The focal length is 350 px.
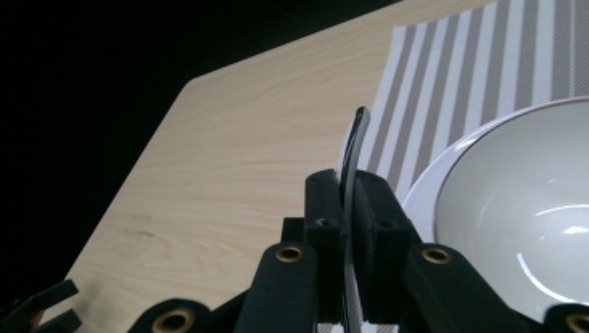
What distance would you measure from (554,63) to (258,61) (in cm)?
42.6

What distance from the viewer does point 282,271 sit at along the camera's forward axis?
0.065m

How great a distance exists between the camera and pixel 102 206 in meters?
1.203

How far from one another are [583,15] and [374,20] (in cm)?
22.5

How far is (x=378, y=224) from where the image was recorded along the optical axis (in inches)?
2.96

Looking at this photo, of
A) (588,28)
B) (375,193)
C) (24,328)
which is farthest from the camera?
(24,328)

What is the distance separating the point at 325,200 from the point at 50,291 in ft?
1.676

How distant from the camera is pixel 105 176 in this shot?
1204 millimetres

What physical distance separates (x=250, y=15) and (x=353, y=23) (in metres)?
1.186

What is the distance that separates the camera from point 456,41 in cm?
33.1

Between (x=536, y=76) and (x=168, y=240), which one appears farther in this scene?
(x=168, y=240)

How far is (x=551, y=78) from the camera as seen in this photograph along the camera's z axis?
25.1 cm

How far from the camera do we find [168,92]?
1.347 m

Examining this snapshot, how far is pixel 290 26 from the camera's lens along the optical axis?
159.7 centimetres

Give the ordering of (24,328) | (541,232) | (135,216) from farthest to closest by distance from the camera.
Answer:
(135,216), (24,328), (541,232)

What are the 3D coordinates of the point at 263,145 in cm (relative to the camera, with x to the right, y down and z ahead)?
(-3.8, -2.6, 43.4)

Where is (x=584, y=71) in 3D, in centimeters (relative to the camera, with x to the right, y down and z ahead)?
(20.4, -6.7, 23.8)

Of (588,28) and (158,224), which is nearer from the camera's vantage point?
(588,28)

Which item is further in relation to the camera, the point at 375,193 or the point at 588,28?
the point at 588,28

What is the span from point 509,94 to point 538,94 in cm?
2.0

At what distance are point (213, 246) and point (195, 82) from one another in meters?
0.439

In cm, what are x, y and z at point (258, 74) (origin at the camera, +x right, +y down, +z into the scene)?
(-5.7, -14.5, 55.7)

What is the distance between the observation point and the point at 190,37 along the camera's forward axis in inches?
54.82
